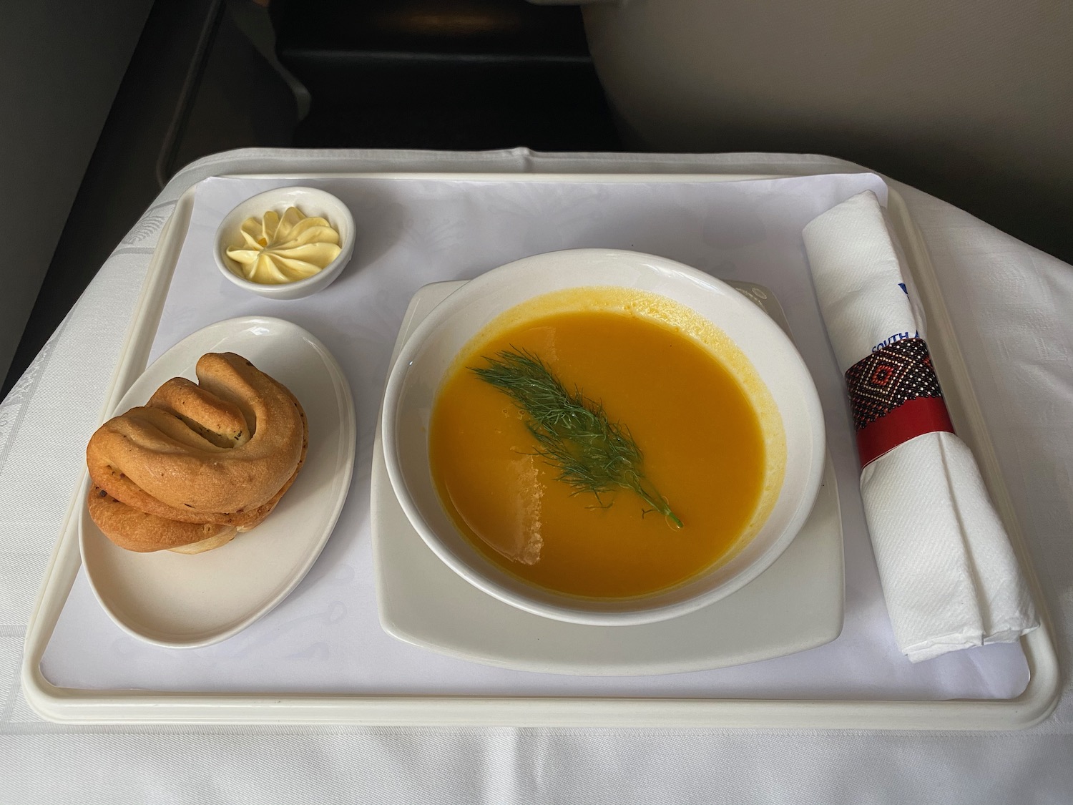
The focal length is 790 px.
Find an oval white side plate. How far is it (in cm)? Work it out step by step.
Pixel: (257, 552)
Edge pixels: (163, 645), (317, 343)
Span in pixels = √((317 - 163)² + (645 - 343)²) = 339 px
Real span ≈ 13.6 cm
Distance from the camera = focal length · real span / span in pixels = 790 · 13.6 / 339 = 31.7 cm
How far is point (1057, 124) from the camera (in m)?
0.440
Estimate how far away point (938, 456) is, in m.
0.307
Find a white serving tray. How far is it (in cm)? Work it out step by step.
Pixel: (540, 708)
Edge pixels: (36, 602), (1036, 579)
Span in pixels = √((1036 - 36)² + (602 - 579)²) = 1000 px
Real span ≈ 37.1 cm
Distance from the camera = focal length · real span / span in pixels = 790 · 37.1 / 1000 = 29.3 cm
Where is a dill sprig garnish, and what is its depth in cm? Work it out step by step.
Pixel: (572, 431)
Edge pixels: (486, 358), (679, 527)
Span in pixels = √((679 - 486)² + (527 - 358)²) = 257 px
Real span ≈ 10.6 cm
Distance from the camera = focal length · real span / span in pixels = 790 · 10.6 / 257 = 32.6 cm
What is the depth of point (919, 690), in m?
0.297
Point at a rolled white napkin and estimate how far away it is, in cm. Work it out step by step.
Pixel: (920, 471)
Edge pixels: (839, 204), (971, 645)
Span in pixels = √((971 - 839)² + (645 - 204)²) = 460 px
Real span ≈ 17.9 cm
Distance from the camera = focal length · real span / span in pixels = 790 · 17.9 / 460 = 30.7 cm
